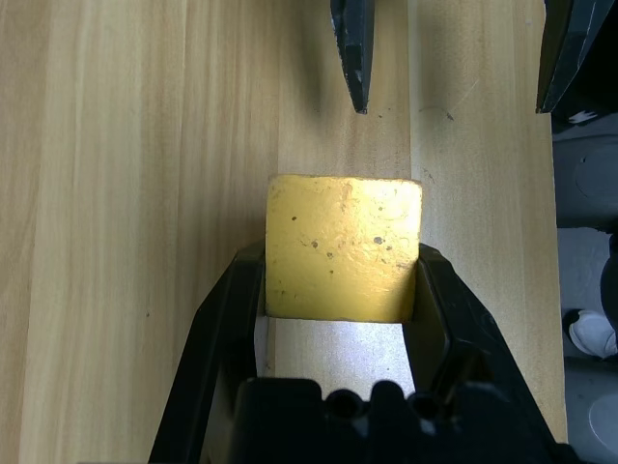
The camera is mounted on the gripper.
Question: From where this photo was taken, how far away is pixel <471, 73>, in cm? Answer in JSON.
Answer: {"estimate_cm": 23.7}

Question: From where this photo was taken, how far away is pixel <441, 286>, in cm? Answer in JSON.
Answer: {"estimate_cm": 9.1}

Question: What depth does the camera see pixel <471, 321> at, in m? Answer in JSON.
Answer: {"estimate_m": 0.081}

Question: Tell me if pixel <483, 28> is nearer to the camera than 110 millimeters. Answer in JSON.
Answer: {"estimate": false}

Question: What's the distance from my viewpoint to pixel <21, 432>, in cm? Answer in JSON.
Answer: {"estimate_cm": 20.6}

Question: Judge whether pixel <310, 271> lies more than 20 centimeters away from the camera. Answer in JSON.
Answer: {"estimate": false}

